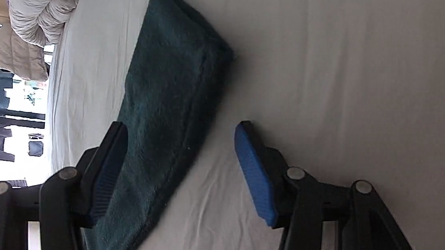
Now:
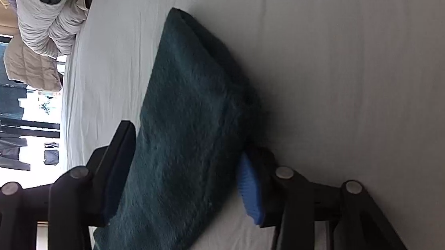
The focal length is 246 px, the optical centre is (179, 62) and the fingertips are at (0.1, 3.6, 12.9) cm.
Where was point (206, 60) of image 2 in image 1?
[186, 21]
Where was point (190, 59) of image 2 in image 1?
[173, 23]
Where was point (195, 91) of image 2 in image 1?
[176, 48]
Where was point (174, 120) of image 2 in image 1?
[156, 78]
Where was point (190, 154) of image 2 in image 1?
[171, 102]
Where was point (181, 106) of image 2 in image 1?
[163, 65]
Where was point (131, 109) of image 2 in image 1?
[117, 85]
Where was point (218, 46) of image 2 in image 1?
[195, 13]
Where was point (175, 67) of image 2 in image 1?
[158, 32]
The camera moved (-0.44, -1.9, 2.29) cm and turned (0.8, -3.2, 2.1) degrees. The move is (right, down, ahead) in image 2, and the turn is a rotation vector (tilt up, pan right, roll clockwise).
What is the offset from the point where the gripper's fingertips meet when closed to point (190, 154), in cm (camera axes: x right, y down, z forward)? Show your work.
Match in image 1: (171, 102)
Lens distortion: too large to triangulate
Estimated depth ≈ 14.1 cm
Right of the camera ≈ 0.6 cm
Down from the camera ≈ 5.5 cm
From the fingertips = (right, down, depth) - fingertips = (0.6, 5.5, 14.1) - (0.1, 3.6, 12.9) = (0.5, 1.9, 1.2) cm
Would closing now pinch that exact spot? no
